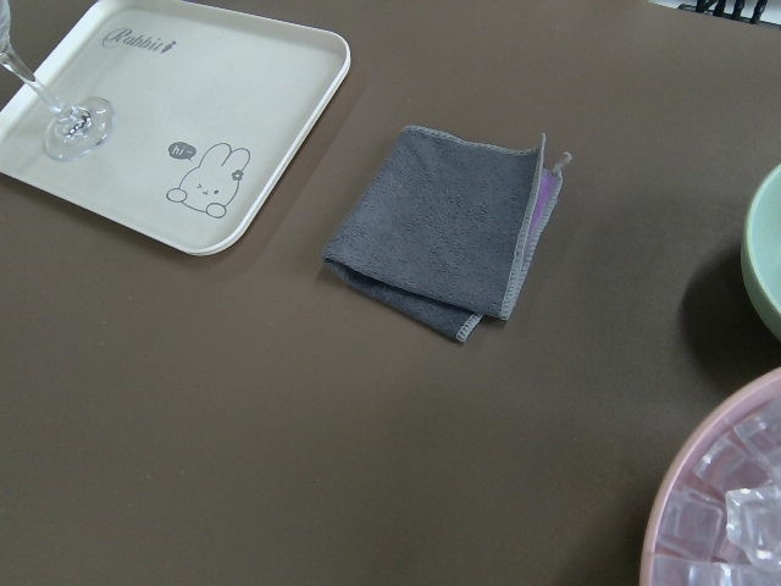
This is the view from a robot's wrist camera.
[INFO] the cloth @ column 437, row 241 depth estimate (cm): 36.7
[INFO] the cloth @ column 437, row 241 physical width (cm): 11.8
